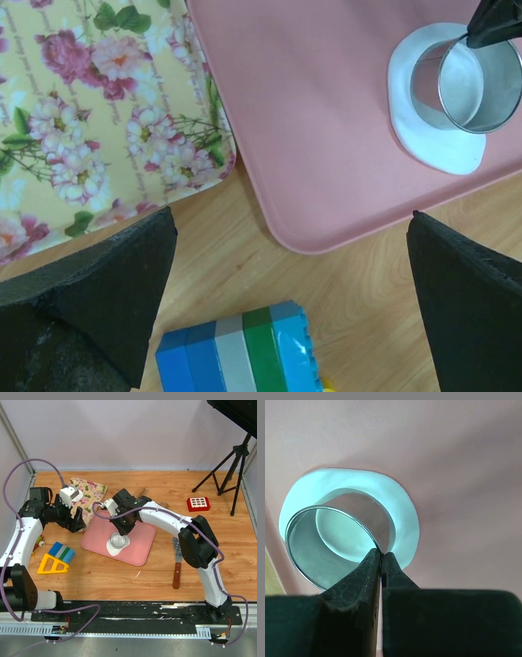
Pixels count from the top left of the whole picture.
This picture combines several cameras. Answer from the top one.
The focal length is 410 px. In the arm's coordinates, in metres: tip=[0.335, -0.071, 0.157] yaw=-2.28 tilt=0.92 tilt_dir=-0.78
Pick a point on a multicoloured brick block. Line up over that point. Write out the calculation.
Multicoloured brick block: pixel (241, 355)
Where the gripper would land: (270, 199)
Error right in the picture ~ -0.019 m
Error up in the picture ~ -0.101 m
Picture right, in the arm's axes = (cos(yaw), sin(yaw)) = (cos(-2.28), sin(-2.28)) = (-0.651, -0.759)
Picture up, in the arm's axes = (-sin(yaw), cos(yaw)) = (0.759, -0.651)
Move = error right * picture right + error up * picture up = -0.019 * (-0.651, -0.759) + (-0.101) * (0.759, -0.651) = (-0.064, 0.080) m
New position = tip + move = (0.335, -0.071) + (-0.064, 0.080) = (0.271, 0.009) m
Length of the move = sqrt((-0.064)**2 + 0.080**2) = 0.102 m
Lined up already (within 0.02 m)? 0.102 >= 0.02, so no
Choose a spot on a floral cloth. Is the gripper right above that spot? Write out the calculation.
Floral cloth: pixel (60, 111)
Where the gripper would land: (270, 199)
Error right in the picture ~ -0.145 m
Error up in the picture ~ 0.059 m
Picture right, in the arm's axes = (cos(yaw), sin(yaw)) = (cos(-2.28), sin(-2.28)) = (-0.651, -0.759)
Picture up, in the arm's axes = (-sin(yaw), cos(yaw)) = (0.759, -0.651)
Move = error right * picture right + error up * picture up = -0.145 * (-0.651, -0.759) + 0.059 * (0.759, -0.651) = (0.139, 0.072) m
New position = tip + move = (0.335, -0.071) + (0.139, 0.072) = (0.474, 0.001) m
Length of the move = sqrt(0.139**2 + 0.072**2) = 0.157 m
Lined up (within 0.02 m)? 0.157 >= 0.02, so no
